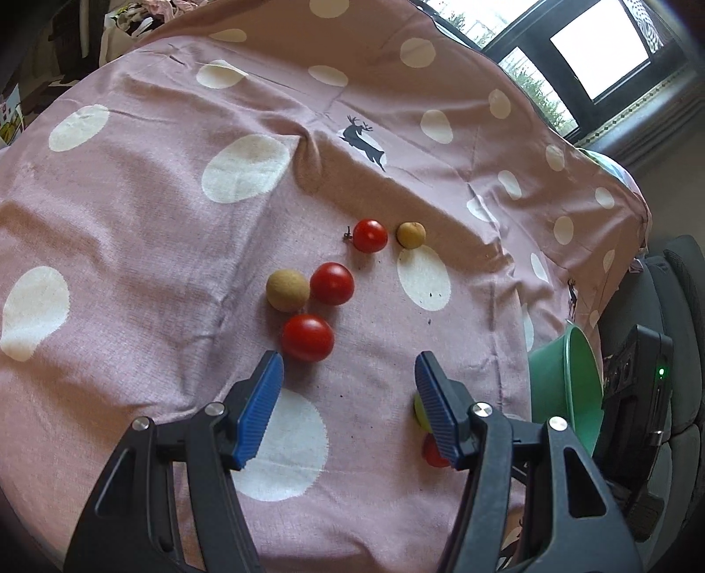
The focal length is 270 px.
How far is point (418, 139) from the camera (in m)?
0.358
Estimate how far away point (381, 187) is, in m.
0.230
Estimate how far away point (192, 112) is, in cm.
17.5
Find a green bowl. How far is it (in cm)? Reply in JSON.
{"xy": [566, 386], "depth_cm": 17.5}
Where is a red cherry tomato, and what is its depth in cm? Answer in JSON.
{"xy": [307, 335], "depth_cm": 14.6}
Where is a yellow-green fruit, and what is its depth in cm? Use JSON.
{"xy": [287, 287], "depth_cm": 15.3}
